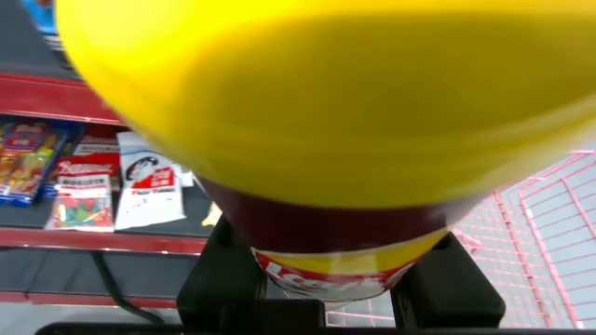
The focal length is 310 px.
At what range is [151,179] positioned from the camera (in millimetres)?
665

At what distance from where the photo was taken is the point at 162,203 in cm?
65.6

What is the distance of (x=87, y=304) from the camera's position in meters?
0.94

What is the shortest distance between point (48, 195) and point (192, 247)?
317 millimetres

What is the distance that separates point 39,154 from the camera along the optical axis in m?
0.67

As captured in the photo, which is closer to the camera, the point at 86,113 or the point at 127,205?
the point at 86,113

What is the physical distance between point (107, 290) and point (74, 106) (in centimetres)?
82.4

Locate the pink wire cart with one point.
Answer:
[548,219]

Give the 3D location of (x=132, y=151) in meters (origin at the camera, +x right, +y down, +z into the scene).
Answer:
(-0.359, -0.042, 0.681)

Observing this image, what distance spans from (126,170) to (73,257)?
520 mm

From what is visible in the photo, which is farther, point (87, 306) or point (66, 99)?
point (87, 306)

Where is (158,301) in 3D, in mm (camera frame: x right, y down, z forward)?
(-415, 401, 941)

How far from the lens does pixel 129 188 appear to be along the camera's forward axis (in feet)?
2.14

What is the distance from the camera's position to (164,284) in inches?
37.87

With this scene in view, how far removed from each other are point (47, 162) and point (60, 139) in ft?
0.20

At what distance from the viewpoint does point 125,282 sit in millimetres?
948

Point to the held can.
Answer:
(326,102)

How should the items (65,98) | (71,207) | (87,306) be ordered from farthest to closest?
(87,306)
(71,207)
(65,98)

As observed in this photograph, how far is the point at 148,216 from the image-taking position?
646 millimetres
